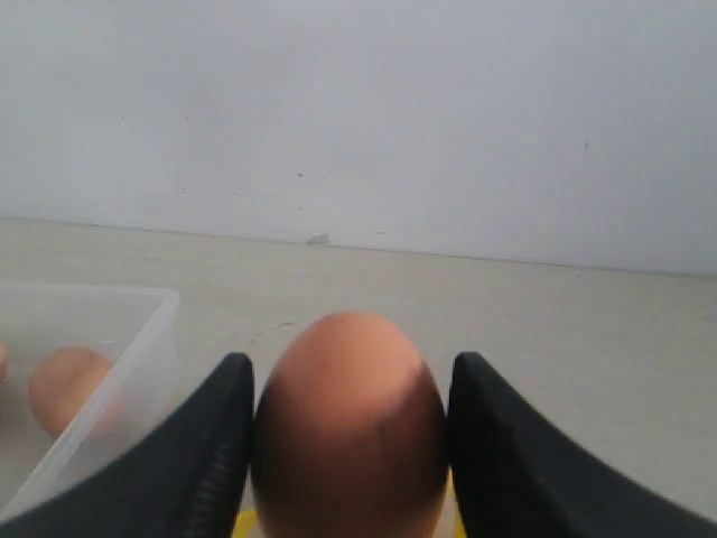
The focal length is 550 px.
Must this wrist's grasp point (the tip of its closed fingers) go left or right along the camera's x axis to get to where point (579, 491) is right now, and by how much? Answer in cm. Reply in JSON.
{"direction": "right", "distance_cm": 2.8}

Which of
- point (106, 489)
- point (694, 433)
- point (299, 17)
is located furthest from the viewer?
point (299, 17)

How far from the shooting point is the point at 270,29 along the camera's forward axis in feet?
1.388

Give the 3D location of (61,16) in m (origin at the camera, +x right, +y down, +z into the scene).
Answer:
(-0.246, -0.191, 0.464)

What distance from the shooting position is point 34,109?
0.515 meters

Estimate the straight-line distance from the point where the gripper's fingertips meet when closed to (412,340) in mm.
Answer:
259

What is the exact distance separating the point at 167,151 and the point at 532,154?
1.036 feet

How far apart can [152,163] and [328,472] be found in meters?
0.488

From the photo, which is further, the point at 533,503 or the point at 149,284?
the point at 149,284

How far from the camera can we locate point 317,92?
0.438 meters

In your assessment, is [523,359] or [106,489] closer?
[106,489]

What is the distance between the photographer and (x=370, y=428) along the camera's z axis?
0.090m

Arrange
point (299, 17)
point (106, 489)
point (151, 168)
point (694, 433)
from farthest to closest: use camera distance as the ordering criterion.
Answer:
1. point (151, 168)
2. point (299, 17)
3. point (694, 433)
4. point (106, 489)

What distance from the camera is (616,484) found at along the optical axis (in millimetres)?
70

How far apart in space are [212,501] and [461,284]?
37.3 cm

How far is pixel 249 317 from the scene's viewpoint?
0.408 meters

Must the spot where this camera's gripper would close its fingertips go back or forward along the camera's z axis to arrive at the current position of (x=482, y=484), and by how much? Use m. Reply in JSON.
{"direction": "back", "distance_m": 0.031}

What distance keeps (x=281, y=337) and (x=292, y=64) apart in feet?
0.692

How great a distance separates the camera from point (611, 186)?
0.418 metres

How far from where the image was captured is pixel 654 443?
0.942ft

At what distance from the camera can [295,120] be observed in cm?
45.5

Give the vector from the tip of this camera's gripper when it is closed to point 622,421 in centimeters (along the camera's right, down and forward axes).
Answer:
(14.4, 6.4, 18.1)

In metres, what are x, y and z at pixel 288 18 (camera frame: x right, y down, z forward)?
(-0.051, -0.170, 0.415)

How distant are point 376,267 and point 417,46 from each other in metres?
0.177

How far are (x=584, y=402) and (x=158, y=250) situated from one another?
380 mm

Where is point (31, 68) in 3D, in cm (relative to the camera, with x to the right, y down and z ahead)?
(-28.9, -15.7, 49.5)

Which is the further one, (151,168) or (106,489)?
(151,168)
